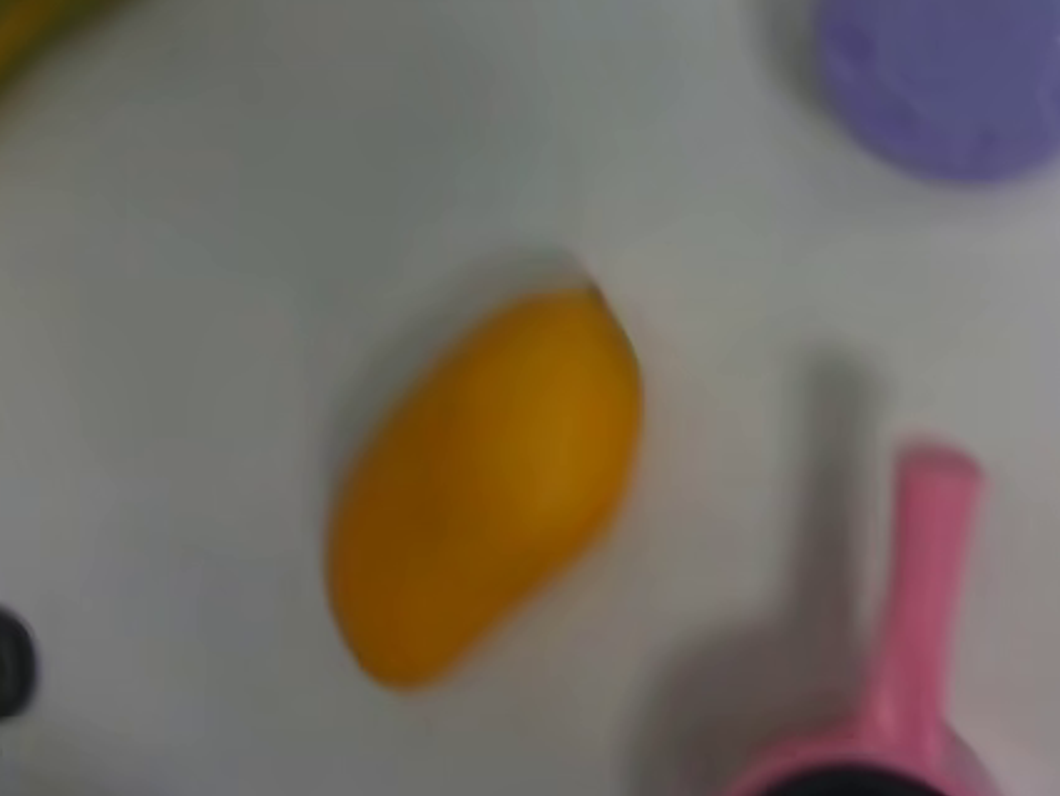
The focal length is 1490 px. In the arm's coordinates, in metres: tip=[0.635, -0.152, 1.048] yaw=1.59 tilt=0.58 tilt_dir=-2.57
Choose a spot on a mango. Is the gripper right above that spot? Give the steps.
Mango: pixel (488, 486)
Where the gripper would land: (927, 459)
Error right in the image: about -0.111 m
Error up in the image: about -0.007 m
Image right, in the arm's axes = (cos(yaw), sin(yaw)) = (cos(1.59), sin(1.59)) = (-0.019, 1.000)
Image up, in the arm's axes = (-sin(yaw), cos(yaw)) = (-1.000, -0.019)
Move = error right * image right + error up * image up = -0.111 * (-0.019, 1.000) + (-0.007) * (-1.000, -0.019) = (0.009, -0.111) m
New position = tip + move = (0.635, -0.152) + (0.009, -0.111) = (0.644, -0.263) m
Length of the move = sqrt(0.009^2 + (-0.111)^2) = 0.111 m
Lined up (within 0.02 m)? 0.111 >= 0.02, so no
